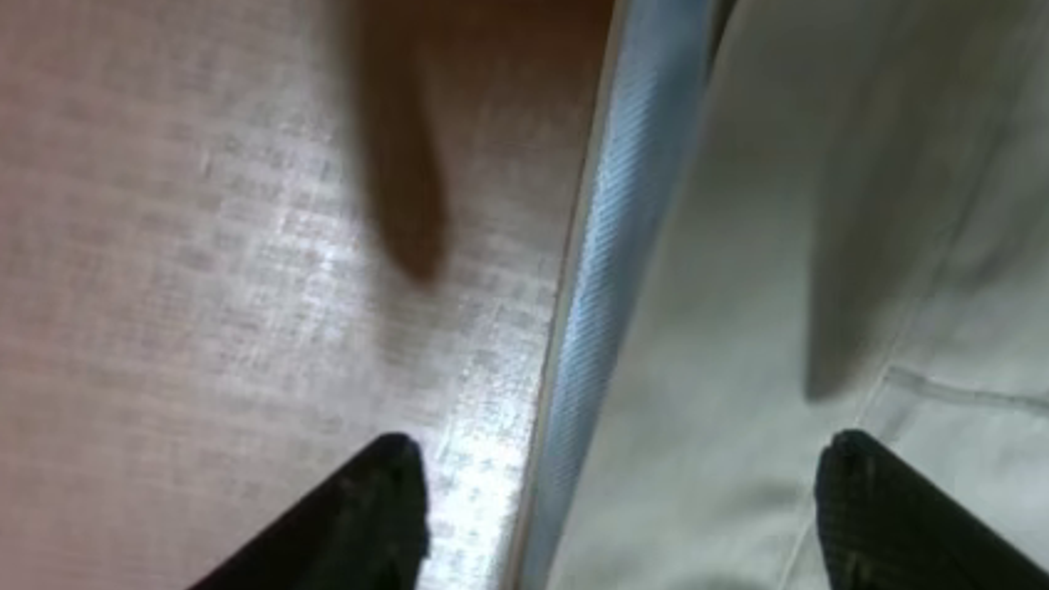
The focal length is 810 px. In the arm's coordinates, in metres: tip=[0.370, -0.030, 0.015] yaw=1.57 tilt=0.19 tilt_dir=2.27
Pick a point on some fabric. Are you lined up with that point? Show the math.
Fabric: pixel (1032, 259)
Going straight down, the gripper lands at: (592, 358)
Gap right in the image ≈ 0.064 m
Gap up in the image ≈ 0.015 m
Image right, in the arm's axes = (cos(yaw), sin(yaw)) = (cos(1.57), sin(1.57)) = (0.001, 1.000)
Image up, in the arm's axes = (-sin(yaw), cos(yaw)) = (-1.000, 0.001)
Move = gap right × image right + gap up × image up = 0.064 × (0.001, 1.000) + 0.015 × (-1.000, 0.001) = (-0.015, 0.064) m
New position = tip + move = (0.370, -0.030) + (-0.015, 0.064) = (0.355, 0.034) m
Distance to move = √((-0.015)² + 0.064²) = 0.066 m
Lined up (within 0.02 m)? 0.066 ≥ 0.02, so no
